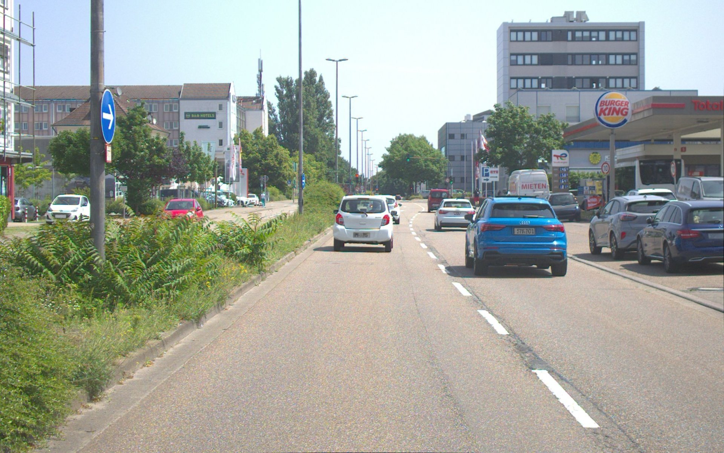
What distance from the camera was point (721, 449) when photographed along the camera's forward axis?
8.19 m

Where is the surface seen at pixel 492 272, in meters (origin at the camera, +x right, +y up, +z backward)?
(2.59, -0.98, -25.25)

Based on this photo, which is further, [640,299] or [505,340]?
[640,299]

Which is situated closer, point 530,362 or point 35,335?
point 35,335

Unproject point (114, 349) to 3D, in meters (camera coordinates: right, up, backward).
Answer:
(-1.90, -0.98, -10.02)

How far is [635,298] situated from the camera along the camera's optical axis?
2073 cm

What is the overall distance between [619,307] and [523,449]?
11241 mm

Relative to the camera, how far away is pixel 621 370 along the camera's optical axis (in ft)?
39.7

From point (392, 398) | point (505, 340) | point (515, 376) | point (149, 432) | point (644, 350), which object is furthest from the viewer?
point (505, 340)

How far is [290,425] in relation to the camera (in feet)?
29.1

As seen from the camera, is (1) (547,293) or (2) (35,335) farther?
(1) (547,293)

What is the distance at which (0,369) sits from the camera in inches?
256

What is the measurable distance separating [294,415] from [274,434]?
90 cm

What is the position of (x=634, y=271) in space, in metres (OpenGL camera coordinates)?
(5.95, -1.05, -27.94)

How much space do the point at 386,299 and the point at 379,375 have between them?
26.8ft

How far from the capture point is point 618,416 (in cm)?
952

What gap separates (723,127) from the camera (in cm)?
7409

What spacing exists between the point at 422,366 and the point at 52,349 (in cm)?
525

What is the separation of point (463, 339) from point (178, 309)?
3.15 metres

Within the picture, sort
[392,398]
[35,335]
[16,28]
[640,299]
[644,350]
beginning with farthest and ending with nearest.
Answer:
[16,28] > [640,299] > [644,350] > [392,398] > [35,335]

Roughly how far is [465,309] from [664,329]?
10.3ft

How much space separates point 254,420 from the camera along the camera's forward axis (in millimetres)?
9104

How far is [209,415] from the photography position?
9.32 metres
